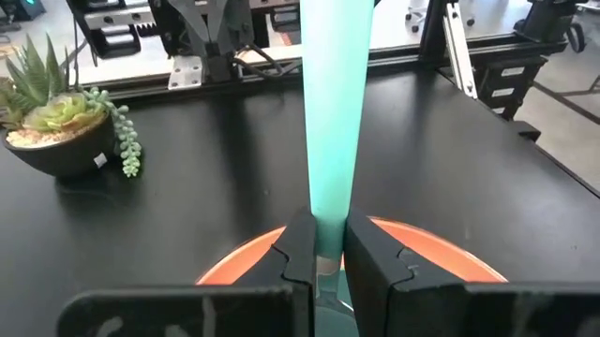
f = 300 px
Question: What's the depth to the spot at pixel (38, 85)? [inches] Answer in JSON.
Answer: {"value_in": 12.7}

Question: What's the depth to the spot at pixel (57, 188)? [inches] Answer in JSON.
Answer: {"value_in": 13.2}

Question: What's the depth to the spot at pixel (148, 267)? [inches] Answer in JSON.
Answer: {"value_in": 10.4}

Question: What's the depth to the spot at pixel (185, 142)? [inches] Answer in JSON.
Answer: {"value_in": 15.4}

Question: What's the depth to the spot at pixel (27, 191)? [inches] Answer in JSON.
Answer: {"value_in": 13.2}

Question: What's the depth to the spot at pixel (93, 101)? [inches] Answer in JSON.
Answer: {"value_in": 13.5}

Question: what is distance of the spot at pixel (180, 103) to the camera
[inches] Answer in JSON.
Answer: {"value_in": 18.2}

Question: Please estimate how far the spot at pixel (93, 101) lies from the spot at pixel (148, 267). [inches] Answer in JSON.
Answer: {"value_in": 8.2}

